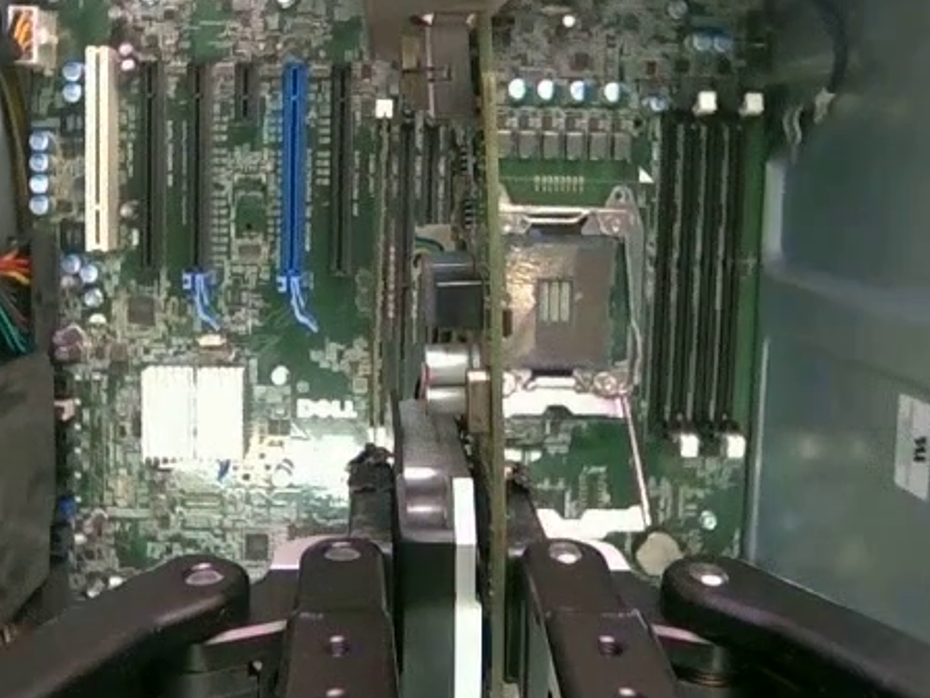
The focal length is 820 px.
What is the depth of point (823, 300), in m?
0.311
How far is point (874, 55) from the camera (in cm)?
27.8
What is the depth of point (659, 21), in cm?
35.5
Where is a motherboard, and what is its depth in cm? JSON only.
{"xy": [254, 204], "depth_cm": 35.6}
